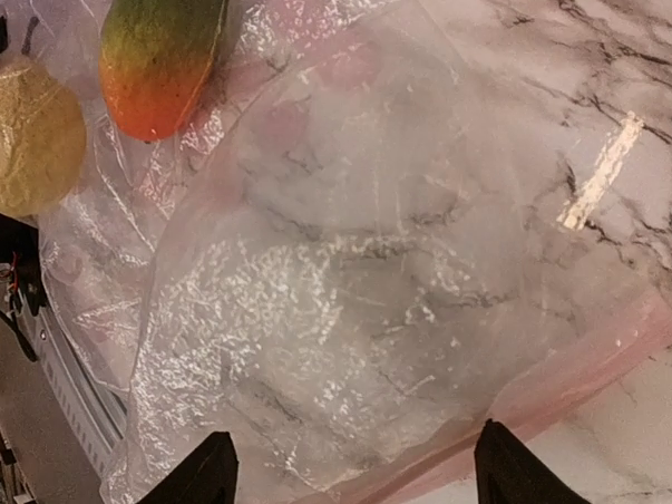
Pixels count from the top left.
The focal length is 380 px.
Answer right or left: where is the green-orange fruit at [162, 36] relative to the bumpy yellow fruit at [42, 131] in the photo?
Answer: right
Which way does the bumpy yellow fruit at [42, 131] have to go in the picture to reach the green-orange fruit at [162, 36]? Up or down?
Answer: up
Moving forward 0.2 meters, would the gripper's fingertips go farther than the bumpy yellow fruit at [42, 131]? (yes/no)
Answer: yes
